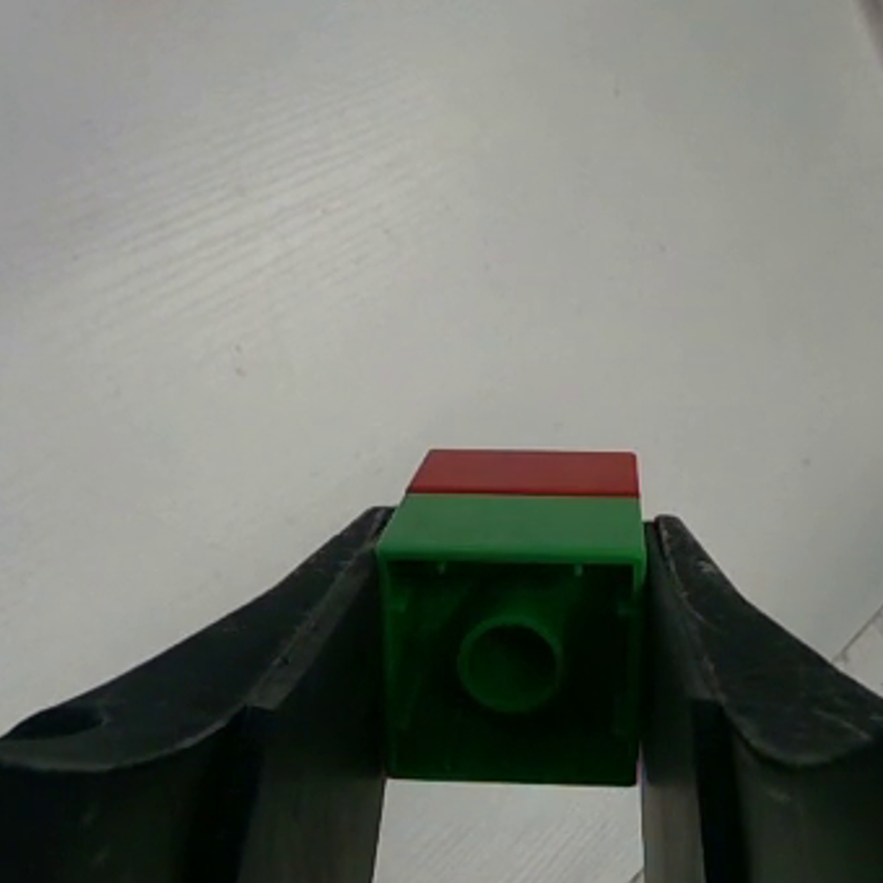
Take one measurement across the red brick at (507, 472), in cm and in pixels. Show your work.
True size ~ 3.1 cm
Opposite edges: (417, 470), (637, 475)
Size in pixels = sqrt((637 - 417)**2 + (475 - 470)**2) = 220 px
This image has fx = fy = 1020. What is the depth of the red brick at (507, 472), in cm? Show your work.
Distance = focal length * true size / size in pixels = 1020 * 3.1 / 220 = 14.4 cm
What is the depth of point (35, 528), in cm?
29.8
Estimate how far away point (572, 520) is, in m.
0.13
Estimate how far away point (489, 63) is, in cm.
39.5
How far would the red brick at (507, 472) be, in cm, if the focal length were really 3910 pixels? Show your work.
Distance = focal length * true size / size in pixels = 3910 * 3.1 / 220 = 55.1 cm
